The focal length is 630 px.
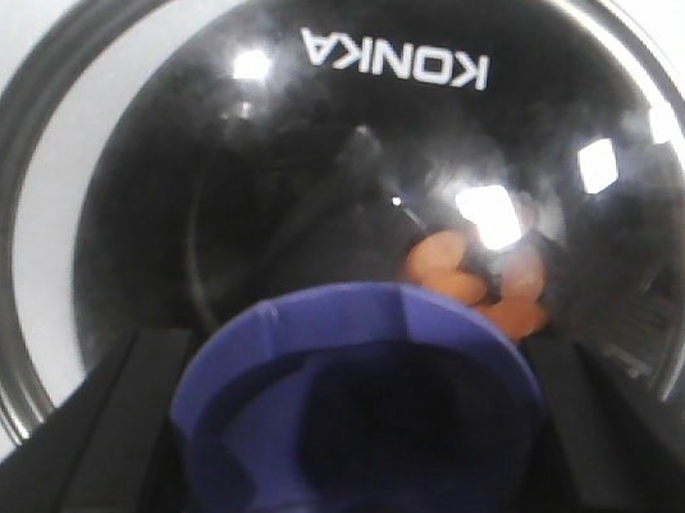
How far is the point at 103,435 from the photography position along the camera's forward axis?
3.26 inches

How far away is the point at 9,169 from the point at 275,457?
10.3 cm

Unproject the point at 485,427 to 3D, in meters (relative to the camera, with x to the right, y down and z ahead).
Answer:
(0.021, 0.025, 0.092)

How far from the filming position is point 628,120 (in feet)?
0.538

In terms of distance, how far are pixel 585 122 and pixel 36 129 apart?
0.139 meters

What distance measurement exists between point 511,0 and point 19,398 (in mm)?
158

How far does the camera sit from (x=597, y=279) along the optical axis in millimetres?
171

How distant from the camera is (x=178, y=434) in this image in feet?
0.292

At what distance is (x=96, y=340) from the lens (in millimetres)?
173

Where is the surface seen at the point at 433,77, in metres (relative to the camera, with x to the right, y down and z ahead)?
(0.024, -0.048, 0.166)

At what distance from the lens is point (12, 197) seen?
0.505 feet

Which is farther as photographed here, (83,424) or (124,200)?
(124,200)

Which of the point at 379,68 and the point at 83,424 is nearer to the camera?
the point at 83,424

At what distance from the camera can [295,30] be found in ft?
0.535

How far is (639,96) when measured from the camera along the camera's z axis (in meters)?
0.162

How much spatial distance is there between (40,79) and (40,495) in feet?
0.354

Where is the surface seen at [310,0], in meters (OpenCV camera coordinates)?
(-0.008, -0.066, 0.161)

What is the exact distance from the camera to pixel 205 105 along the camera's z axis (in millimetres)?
168

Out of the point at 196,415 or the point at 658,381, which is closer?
the point at 196,415
